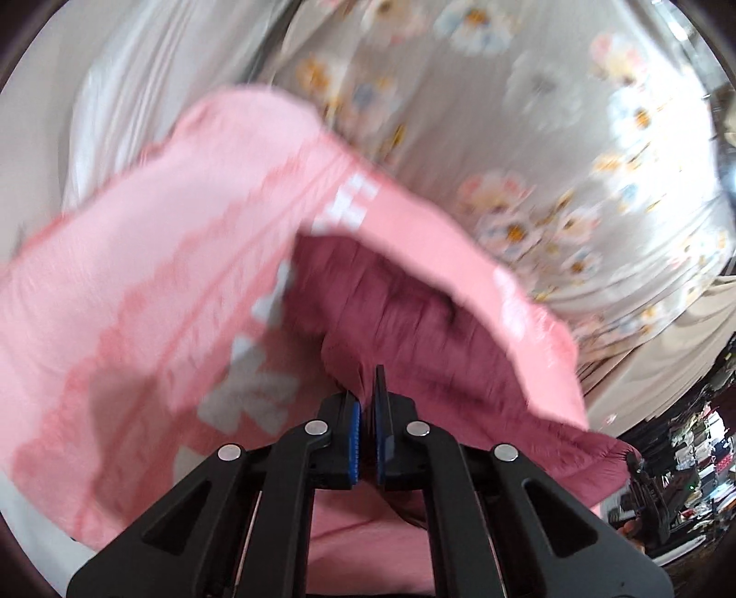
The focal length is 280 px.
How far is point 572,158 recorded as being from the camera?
539 mm

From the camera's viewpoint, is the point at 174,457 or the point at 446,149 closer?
the point at 174,457

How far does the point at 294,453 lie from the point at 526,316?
3.354 ft

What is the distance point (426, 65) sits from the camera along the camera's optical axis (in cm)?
47.9

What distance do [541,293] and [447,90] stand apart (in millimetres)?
806

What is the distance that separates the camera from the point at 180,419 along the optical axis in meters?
0.199

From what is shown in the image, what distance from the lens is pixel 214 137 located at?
42.6cm

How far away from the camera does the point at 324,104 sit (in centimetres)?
60.1

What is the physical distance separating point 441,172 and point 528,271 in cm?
49.5

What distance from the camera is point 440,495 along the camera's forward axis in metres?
0.048

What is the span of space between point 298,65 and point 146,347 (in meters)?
0.686

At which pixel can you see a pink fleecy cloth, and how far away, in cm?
(161,276), 26.2 cm

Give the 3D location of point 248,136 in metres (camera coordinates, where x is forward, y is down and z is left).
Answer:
(0.468, -0.325, 0.240)

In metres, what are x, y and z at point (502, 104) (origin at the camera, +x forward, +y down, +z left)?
(0.502, -0.461, -0.321)

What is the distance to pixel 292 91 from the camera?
572 mm

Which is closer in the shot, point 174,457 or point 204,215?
point 174,457

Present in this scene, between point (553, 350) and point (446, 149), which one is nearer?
point (446, 149)

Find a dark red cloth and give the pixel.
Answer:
(414,331)

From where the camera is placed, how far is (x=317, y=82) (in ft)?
1.792
